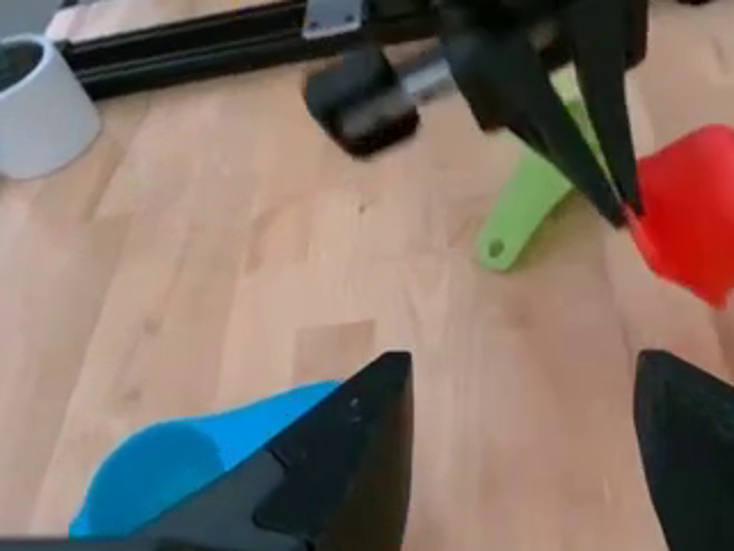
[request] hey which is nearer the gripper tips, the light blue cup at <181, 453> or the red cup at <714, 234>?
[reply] red cup
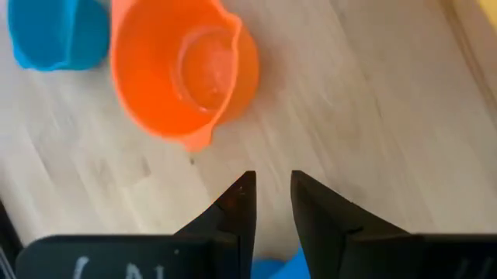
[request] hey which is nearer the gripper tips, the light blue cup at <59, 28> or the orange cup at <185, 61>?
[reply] orange cup
